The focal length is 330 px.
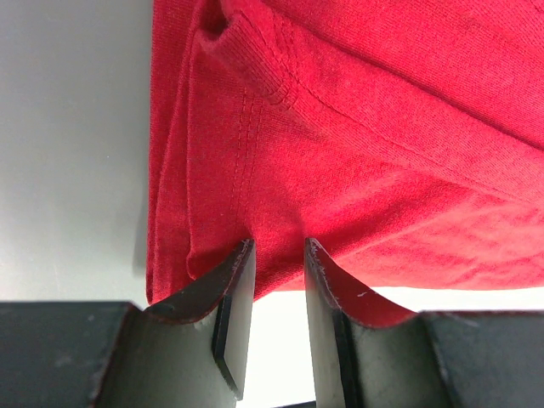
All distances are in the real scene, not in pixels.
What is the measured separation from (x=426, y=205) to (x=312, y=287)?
8.6 centimetres

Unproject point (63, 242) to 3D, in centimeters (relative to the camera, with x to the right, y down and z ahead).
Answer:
(-8.4, 1.5, 13.0)

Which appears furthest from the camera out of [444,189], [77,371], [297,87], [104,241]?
[444,189]

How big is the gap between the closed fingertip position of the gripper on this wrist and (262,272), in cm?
1.7

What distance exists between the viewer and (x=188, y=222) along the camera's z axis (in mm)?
131

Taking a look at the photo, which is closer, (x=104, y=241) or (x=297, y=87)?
(x=297, y=87)

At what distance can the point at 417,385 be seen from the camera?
0.034 m

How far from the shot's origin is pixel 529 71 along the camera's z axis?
0.419 feet

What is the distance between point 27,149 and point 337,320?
0.106 meters

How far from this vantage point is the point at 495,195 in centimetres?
16.4

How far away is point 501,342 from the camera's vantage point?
0.031 meters

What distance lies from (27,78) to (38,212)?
0.050 metres

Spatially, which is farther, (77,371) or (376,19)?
(376,19)

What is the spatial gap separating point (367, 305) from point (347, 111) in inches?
2.44

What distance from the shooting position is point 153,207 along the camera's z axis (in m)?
0.125

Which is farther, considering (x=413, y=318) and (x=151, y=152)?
(x=151, y=152)

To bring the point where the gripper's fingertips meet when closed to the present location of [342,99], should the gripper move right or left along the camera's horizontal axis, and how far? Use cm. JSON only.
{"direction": "right", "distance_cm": 2.0}

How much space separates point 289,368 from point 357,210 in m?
0.169

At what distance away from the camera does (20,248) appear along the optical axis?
0.127 meters

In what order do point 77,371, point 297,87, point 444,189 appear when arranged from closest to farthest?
point 77,371 → point 297,87 → point 444,189

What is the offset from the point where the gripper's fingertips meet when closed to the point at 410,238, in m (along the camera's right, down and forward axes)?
(0.071, -0.001, 0.029)

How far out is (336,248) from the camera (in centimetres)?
15.8

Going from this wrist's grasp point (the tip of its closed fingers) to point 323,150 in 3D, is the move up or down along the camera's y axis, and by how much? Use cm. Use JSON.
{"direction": "up", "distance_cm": 4.0}

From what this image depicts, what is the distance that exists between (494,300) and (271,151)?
253 mm

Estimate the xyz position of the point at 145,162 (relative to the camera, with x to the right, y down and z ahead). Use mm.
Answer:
(-46, -15, 117)

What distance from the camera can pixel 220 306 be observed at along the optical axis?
3.02 inches

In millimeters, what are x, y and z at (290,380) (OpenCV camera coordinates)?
(12, 148, 277)
